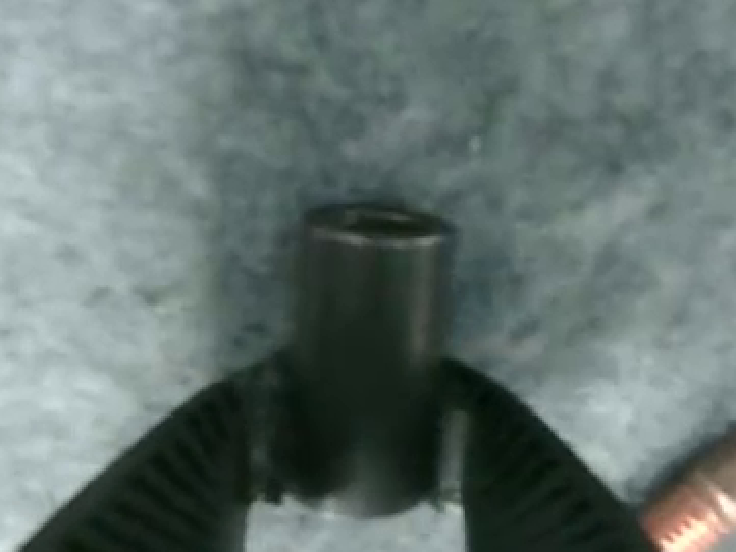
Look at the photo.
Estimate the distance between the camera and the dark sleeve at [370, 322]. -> 9.7cm.
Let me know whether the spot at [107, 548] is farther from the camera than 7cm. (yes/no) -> Yes
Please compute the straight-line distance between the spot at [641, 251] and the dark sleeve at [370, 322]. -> Close to 3.4cm.
